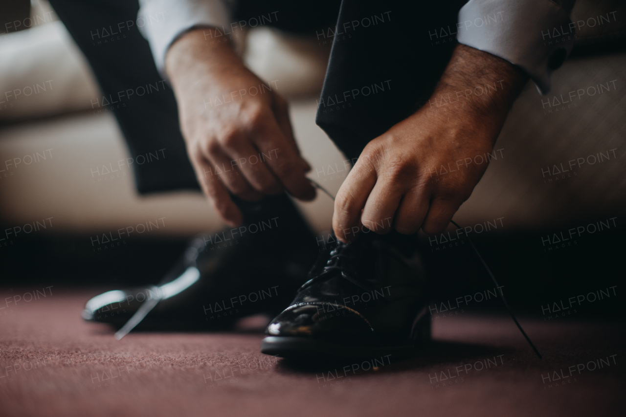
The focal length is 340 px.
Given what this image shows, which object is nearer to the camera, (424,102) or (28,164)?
(424,102)

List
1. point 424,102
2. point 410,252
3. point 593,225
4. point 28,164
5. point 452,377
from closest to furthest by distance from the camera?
1. point 452,377
2. point 424,102
3. point 410,252
4. point 593,225
5. point 28,164

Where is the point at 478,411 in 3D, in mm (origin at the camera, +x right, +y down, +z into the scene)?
(109, 134, 226)

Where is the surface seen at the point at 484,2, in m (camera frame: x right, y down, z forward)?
(0.17, -0.21, 0.34)

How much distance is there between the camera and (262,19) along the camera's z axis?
26.1 inches

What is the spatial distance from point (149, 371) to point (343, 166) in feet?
1.56

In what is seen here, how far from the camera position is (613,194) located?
1.76ft

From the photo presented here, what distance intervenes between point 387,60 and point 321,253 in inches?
8.8

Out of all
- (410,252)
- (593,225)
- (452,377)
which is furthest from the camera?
(593,225)

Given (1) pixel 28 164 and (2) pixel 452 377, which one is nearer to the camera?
(2) pixel 452 377

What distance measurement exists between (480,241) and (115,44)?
0.73 m

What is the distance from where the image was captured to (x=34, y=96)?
91 centimetres

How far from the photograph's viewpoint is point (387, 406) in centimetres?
23

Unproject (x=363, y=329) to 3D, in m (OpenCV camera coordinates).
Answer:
(0.05, 0.11, 0.32)

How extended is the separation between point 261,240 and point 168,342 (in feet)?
0.65

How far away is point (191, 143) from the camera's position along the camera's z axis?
413 millimetres

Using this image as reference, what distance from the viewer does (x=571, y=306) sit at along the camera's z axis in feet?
1.76

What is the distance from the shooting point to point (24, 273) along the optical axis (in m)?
0.93

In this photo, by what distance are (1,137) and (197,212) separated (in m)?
0.63

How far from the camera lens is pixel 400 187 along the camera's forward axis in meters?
0.30

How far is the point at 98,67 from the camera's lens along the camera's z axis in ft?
2.05

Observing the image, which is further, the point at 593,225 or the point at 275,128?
the point at 593,225

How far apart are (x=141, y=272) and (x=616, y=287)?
985mm
